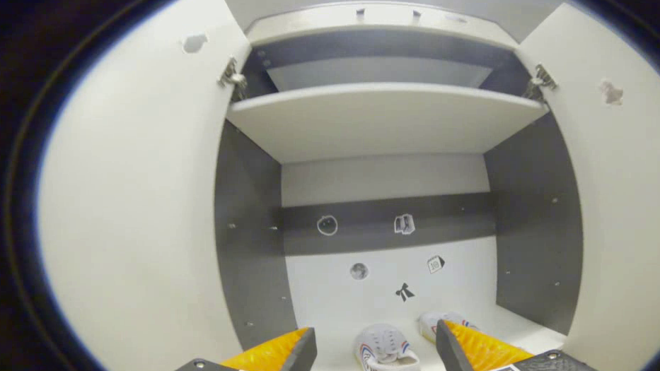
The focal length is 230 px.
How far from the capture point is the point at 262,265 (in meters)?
0.39

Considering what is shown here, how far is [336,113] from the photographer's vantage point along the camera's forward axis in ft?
1.16

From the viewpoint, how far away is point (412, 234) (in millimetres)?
487

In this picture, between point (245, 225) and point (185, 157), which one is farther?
point (245, 225)

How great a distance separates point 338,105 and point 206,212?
0.25 metres

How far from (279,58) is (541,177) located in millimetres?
600

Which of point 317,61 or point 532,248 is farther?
point 317,61

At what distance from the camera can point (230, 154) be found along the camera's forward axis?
0.34 m

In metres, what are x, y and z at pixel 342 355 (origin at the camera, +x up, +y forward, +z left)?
(-0.375, 0.326, -0.004)

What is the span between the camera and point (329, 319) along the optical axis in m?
0.46

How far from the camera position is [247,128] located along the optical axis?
14.77 inches

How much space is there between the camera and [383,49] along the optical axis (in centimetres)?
39.0

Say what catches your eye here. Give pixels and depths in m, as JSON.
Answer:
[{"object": "bow-shaped sticker", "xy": [404, 291], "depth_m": 0.460}]

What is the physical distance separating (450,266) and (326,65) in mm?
619

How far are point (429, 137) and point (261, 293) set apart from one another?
0.48 meters

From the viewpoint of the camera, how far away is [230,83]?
27.2cm

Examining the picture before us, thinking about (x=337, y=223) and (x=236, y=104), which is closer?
(x=236, y=104)

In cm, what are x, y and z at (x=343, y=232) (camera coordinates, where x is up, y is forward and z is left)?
(-11.9, 50.1, -2.9)
